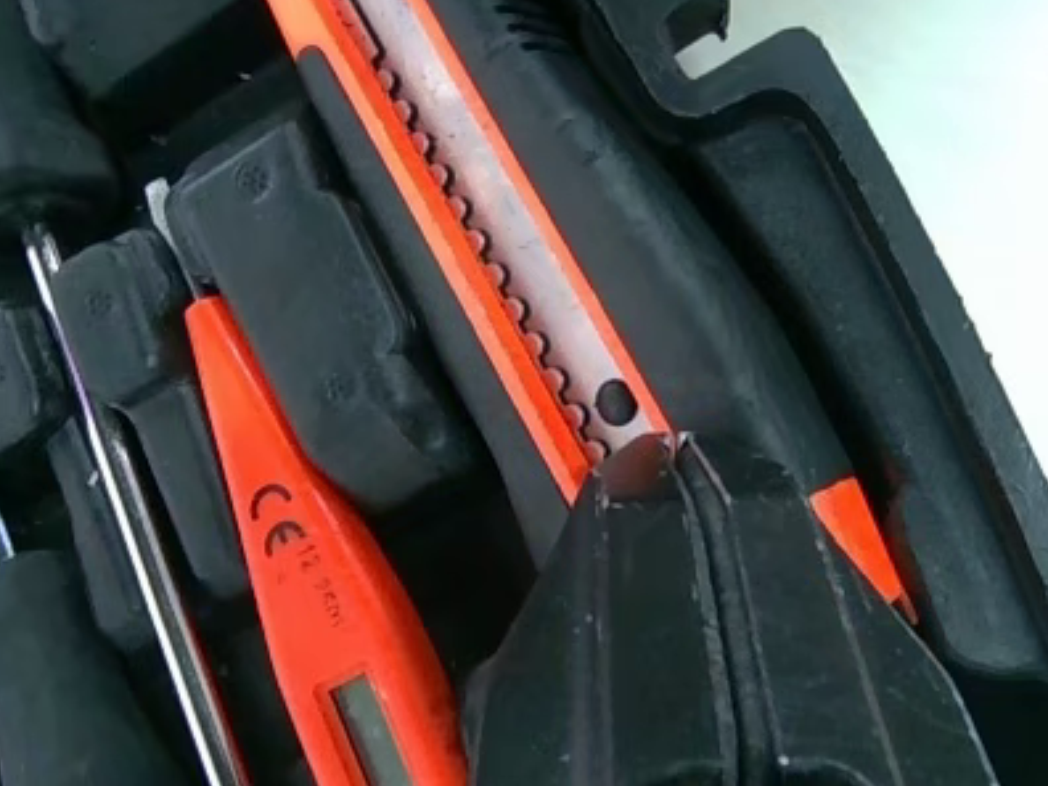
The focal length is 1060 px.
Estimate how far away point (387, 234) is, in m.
0.12
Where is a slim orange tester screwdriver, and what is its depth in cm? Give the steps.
Position in the image: (316, 602)
Endpoints: (272, 668), (418, 613)
Apparent size = √((418 − 272)² + (668 − 613)²) = 156 px
Physical size ≈ 1.7 cm
Distance from the camera = focal length × physical size ÷ apparent size = 1060 × 1.7 ÷ 156 = 11.6 cm
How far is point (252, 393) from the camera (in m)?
0.12
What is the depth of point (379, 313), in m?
0.12
